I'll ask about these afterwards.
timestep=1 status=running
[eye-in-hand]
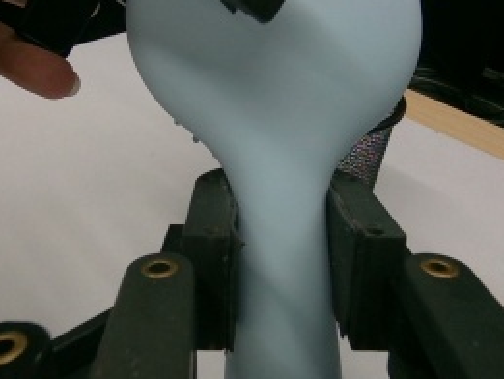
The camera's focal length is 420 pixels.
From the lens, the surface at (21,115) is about 15.6 inches away.
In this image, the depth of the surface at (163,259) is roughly 2.8 inches.
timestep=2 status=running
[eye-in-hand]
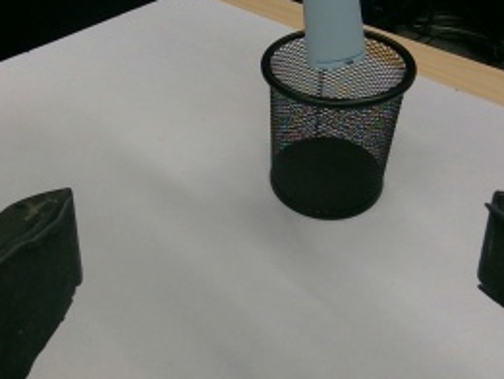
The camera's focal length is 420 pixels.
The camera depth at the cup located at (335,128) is 9.2 inches.
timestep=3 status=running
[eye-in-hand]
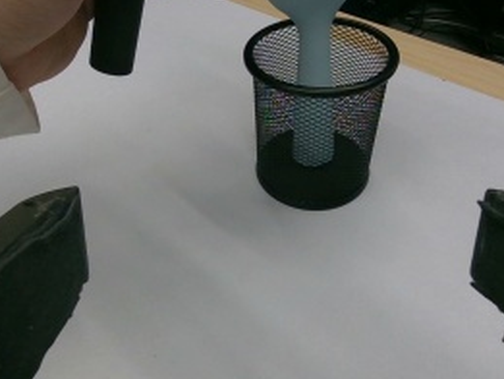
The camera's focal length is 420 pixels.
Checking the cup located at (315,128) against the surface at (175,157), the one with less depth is the cup located at (315,128).
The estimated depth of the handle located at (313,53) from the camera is 9.6 inches.
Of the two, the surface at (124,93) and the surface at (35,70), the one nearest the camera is the surface at (35,70).
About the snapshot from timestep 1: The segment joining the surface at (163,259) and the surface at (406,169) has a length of 13.0 inches.
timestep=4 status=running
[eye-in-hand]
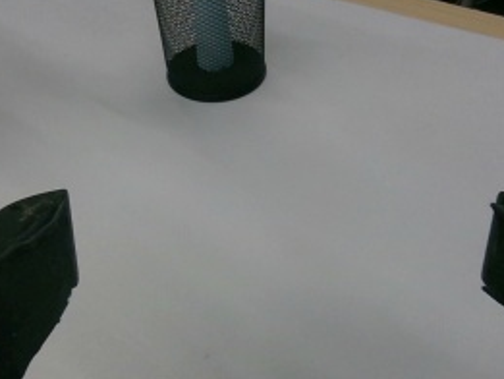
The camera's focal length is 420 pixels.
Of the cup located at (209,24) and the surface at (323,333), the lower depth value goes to the surface at (323,333).
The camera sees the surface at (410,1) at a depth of 18.6 inches.
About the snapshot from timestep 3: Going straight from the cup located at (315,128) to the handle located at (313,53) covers 1.8 inches.
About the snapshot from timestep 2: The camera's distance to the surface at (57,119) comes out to 15.2 inches.
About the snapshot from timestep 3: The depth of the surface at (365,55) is 10.3 inches.
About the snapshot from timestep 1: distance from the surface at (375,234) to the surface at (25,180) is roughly 12.8 inches
